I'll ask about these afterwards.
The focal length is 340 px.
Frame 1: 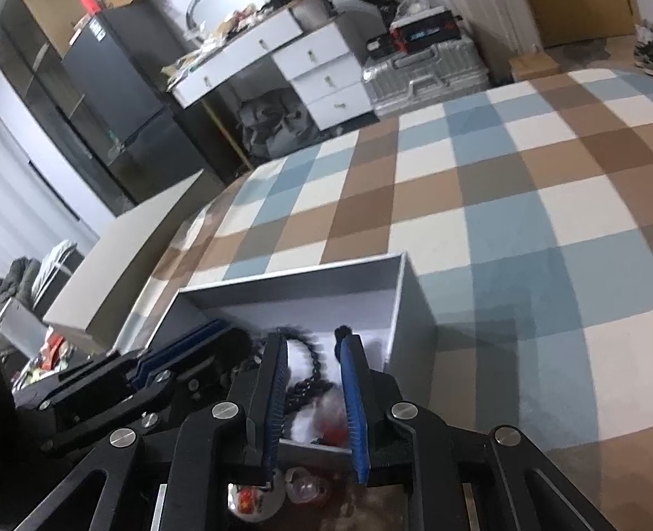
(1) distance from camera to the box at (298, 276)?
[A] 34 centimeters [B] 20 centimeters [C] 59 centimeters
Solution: [B]
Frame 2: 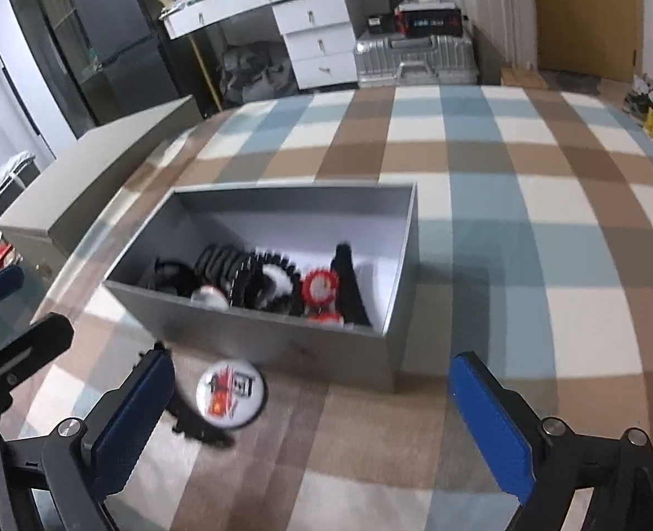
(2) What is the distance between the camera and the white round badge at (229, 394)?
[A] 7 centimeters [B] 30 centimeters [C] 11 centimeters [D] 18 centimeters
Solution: [D]
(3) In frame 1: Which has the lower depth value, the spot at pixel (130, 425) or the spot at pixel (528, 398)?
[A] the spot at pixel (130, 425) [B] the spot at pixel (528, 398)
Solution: [A]
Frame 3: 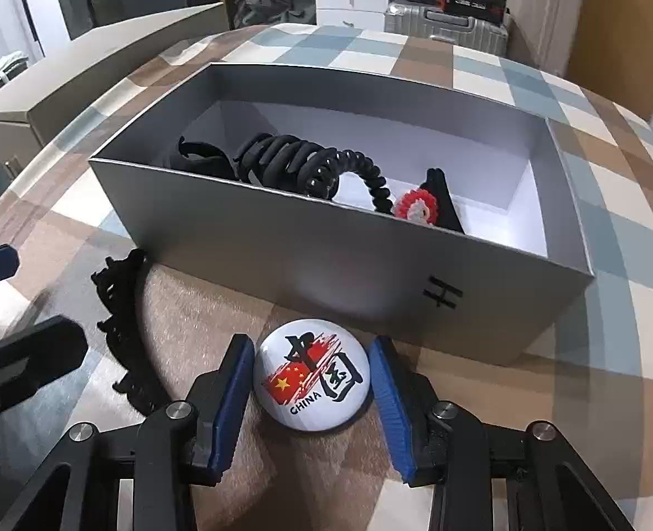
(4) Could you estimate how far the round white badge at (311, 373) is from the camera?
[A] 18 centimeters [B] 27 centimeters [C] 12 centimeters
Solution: [C]
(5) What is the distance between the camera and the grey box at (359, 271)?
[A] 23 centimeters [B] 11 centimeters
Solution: [B]
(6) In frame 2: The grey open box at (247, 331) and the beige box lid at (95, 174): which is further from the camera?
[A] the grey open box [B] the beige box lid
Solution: [B]
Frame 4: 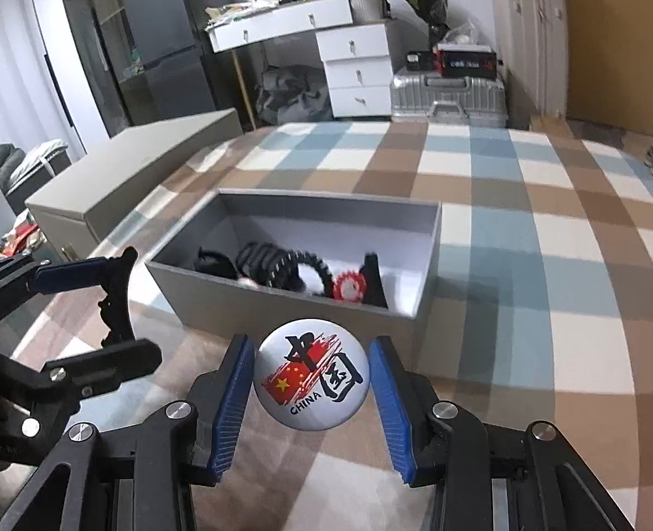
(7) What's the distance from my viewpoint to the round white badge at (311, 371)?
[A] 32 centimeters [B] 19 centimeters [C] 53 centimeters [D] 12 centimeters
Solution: [D]
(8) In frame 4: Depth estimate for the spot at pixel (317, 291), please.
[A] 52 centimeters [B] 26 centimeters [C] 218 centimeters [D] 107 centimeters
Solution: [B]
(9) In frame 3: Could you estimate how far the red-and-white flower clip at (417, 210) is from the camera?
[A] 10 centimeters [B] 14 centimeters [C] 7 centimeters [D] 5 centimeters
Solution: [B]
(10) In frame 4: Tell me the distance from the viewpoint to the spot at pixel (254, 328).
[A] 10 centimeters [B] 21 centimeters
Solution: [B]
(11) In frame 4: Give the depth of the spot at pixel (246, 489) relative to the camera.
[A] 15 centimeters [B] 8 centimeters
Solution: [A]
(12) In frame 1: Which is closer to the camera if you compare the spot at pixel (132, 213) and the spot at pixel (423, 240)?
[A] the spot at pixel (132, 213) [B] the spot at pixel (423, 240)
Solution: [B]
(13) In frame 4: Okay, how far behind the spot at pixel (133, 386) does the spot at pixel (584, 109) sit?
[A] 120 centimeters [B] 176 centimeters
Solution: [A]
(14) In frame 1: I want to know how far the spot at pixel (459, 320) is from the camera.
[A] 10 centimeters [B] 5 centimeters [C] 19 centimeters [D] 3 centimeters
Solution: [C]
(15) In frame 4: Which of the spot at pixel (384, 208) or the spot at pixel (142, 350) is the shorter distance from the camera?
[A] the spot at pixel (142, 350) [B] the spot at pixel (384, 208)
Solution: [A]
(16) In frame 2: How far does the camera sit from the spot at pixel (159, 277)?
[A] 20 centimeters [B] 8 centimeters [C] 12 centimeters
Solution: [A]
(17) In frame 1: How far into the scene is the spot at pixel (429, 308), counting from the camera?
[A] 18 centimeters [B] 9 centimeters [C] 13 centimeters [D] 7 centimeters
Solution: [A]
